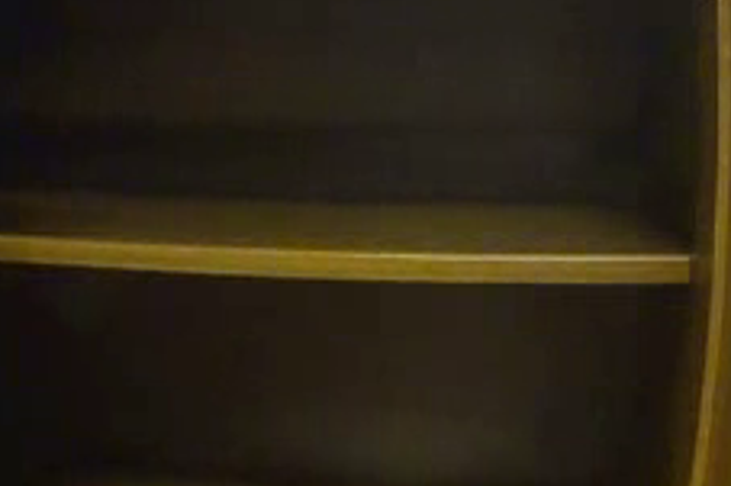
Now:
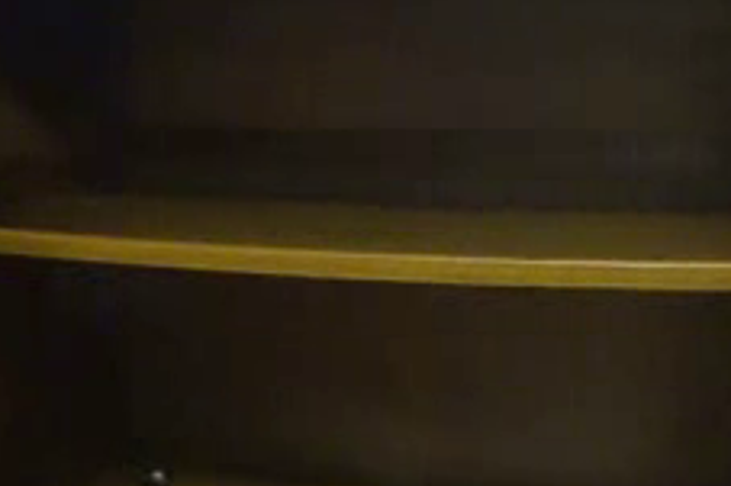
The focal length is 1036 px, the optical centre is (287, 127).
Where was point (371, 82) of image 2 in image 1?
[220, 75]
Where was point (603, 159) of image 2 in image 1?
[451, 150]
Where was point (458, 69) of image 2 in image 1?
[306, 62]
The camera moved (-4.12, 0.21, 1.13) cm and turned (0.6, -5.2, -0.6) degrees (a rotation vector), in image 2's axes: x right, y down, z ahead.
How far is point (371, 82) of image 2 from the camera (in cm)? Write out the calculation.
In image 1: (220, 75)
Lens distortion: small
Corrected for the turn = (220, 75) rotated by (-0.6, 5.2, 0.6) degrees = (315, 86)
Parallax in x = 315 - 371 = -56 px
Pixels from centre = 315 - 287 = 28 px
Depth = (focal length * move right - pixels from centre * move ahead) / parallax = (1036 * (-4.12) - 28 * 1.13) / (-56) = (-4268.32 - 31.64) / (-56) = -4299.96 / (-56) = 76.8 cm
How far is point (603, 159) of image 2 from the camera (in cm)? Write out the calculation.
In image 1: (451, 150)
Lens distortion: too large to triangulate
Depth ~ 72.4 cm
